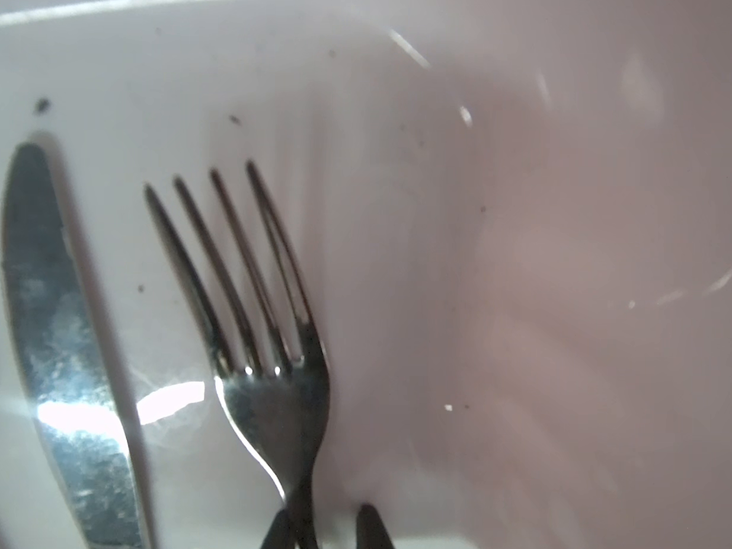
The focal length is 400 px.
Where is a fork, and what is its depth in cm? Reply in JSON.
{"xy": [274, 392], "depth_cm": 7.9}
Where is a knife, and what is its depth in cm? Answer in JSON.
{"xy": [49, 315], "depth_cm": 7.3}
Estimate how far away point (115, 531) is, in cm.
9.0
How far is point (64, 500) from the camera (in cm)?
8.9
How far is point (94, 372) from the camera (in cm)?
7.6
